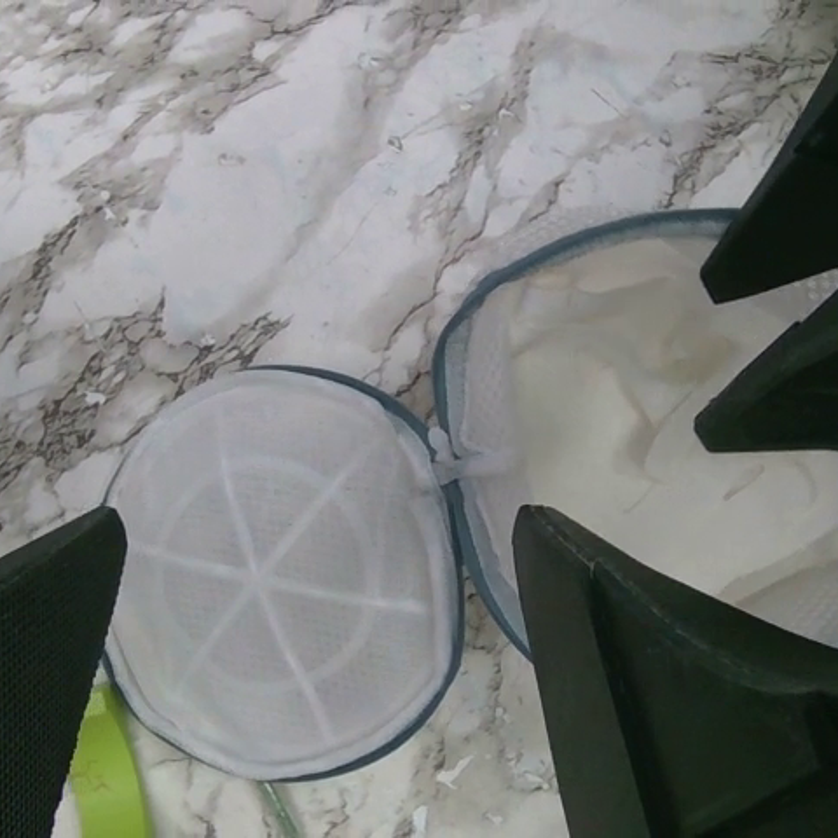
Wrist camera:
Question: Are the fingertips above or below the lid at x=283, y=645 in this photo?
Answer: above

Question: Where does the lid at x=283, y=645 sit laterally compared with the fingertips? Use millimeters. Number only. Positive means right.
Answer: -19

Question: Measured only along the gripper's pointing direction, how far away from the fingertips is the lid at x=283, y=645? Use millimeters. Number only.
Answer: 38

